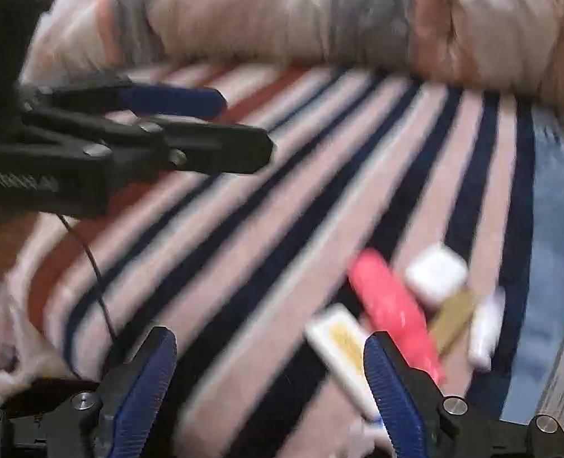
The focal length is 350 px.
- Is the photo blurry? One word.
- Yes
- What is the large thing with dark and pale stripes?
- A striped cloth, like a bedsheet.
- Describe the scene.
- A few small items, including a bright pink one, white ones and a gold one, lie on a striped cloth. Bunched or padded fabric runs along the back. Black and blue gripper parts show at the left and along the bottom, and the view is blurred.
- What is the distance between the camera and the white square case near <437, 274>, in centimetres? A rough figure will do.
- The camera is 26 cm from the white square case near <437, 274>.
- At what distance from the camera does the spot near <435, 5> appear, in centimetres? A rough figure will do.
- Maybe 45 cm.
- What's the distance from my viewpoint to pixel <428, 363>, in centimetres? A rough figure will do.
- It's roughly 19 cm from the lens.
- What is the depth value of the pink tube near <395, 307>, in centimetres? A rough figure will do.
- The pink tube near <395, 307> sits about 22 cm away.
